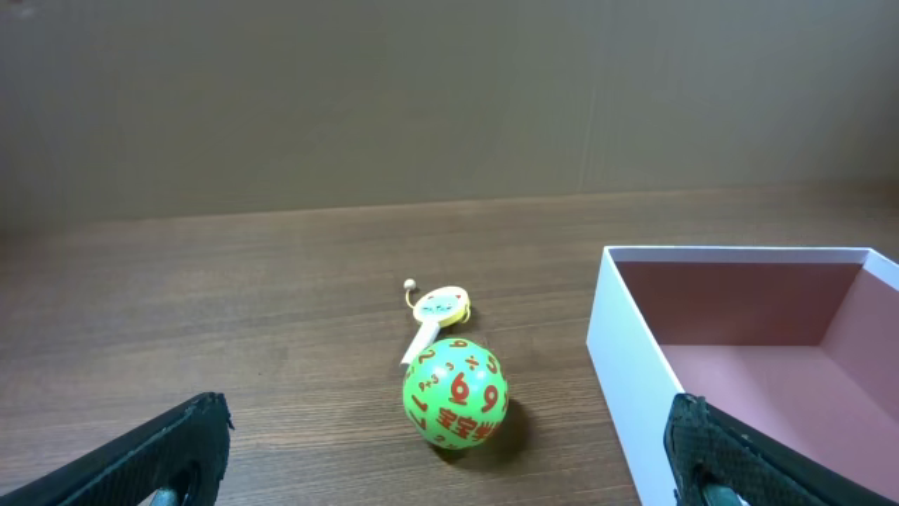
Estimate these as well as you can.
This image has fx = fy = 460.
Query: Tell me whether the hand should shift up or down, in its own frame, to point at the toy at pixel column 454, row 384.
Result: Down.
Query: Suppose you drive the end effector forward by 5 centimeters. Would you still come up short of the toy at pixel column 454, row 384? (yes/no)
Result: Yes.
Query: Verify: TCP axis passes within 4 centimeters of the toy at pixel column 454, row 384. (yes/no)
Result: No.
